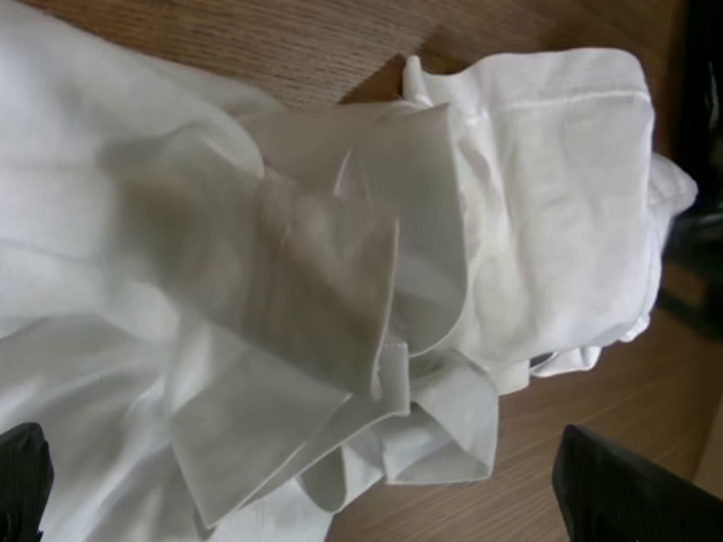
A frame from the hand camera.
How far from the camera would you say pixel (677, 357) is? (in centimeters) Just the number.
54.6
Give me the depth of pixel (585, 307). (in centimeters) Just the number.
19.2
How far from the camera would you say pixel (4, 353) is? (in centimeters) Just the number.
12.8
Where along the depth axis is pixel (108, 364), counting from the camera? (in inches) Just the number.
5.7
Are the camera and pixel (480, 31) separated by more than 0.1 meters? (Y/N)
Y
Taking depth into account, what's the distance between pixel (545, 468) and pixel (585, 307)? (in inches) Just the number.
10.0
